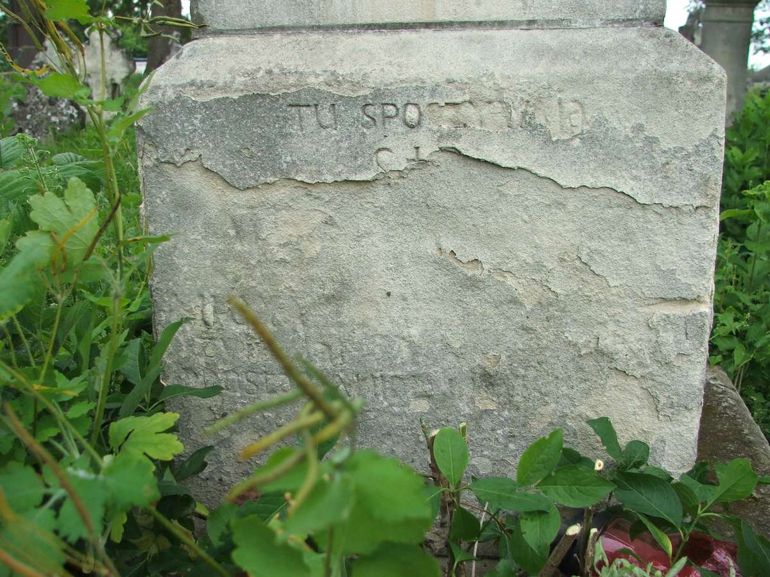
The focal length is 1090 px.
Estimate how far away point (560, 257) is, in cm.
115.3
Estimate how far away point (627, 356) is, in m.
1.173
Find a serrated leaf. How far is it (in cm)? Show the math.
Location: (67, 222)
Edges: (68, 267), (69, 179)
Size in pixels = sqrt((69 - 68)^2 + (267 - 179)^2) = 88 px
True size: about 7.0 cm
Distance = focal length * true size / size in pixels = 1090 * 7.0 / 88 = 86.7 cm
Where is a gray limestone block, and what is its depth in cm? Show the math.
Location: (439, 230)
Edges: (144, 207), (712, 249)
Size in pixels = sqrt((712 - 144)^2 + (249 - 207)^2) = 570 px
True size: about 60.2 cm
Distance = focal length * true size / size in pixels = 1090 * 60.2 / 570 = 115.1 cm
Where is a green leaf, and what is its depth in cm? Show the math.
Location: (151, 368)
Edges: (124, 416), (186, 317)
Size in pixels = sqrt((186 - 124)^2 + (416 - 317)^2) = 117 px
True size: about 11.2 cm
Distance = focal length * true size / size in pixels = 1090 * 11.2 / 117 = 104.3 cm
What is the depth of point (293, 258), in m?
1.166
